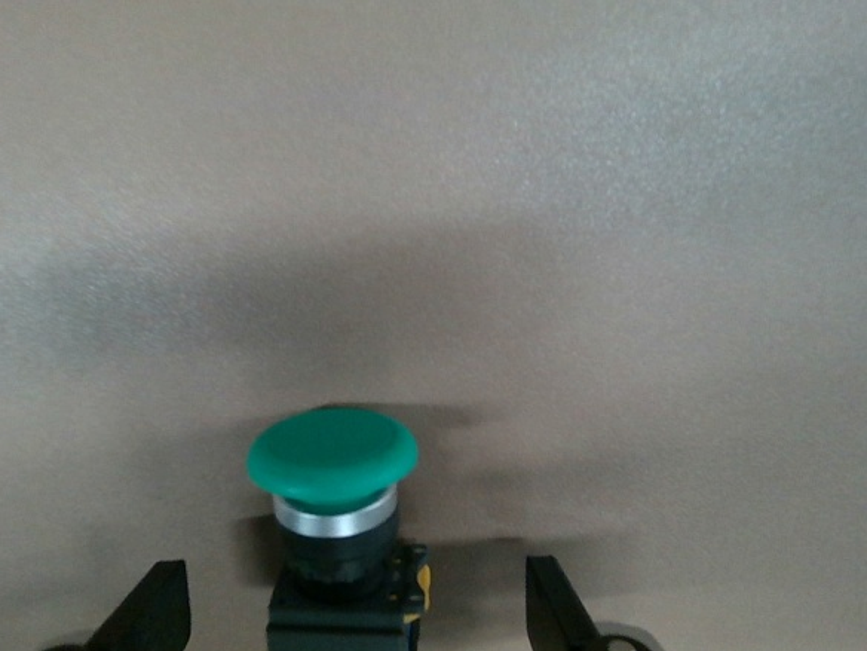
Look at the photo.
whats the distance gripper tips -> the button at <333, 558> The Euclidean distance from the gripper fingertips to the button at <333, 558> is 3.9 cm.
